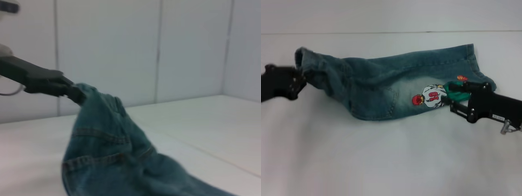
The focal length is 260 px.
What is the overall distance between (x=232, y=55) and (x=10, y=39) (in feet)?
2.813

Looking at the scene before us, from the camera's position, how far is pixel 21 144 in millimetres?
601

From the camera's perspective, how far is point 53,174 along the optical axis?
1.525ft

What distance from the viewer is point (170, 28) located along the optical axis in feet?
3.062

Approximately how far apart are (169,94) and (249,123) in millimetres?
326

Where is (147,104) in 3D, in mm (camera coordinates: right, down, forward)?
(64, 25, 982)

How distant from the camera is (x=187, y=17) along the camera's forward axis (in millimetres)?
960

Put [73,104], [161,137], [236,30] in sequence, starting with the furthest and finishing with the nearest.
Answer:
[236,30] > [73,104] > [161,137]

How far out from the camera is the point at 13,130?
2.268 feet

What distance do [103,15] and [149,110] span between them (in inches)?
13.88

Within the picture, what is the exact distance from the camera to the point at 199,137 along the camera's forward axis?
657 mm

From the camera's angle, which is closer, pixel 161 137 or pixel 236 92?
pixel 161 137

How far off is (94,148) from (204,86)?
0.771 metres

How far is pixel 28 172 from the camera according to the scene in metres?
0.474

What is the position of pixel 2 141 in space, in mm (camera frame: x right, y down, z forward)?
(-300, 103, 616)

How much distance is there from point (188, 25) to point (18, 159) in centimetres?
73.7

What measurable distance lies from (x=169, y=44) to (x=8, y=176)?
0.692 m

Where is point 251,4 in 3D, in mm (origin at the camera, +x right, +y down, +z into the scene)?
(470, -363, 1016)

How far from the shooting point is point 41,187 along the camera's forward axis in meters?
0.425

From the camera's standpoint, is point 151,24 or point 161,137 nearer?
point 161,137

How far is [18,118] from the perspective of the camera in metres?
0.763

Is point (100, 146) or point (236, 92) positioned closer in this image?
point (100, 146)

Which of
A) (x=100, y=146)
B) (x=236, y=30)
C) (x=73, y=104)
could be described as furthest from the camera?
(x=236, y=30)
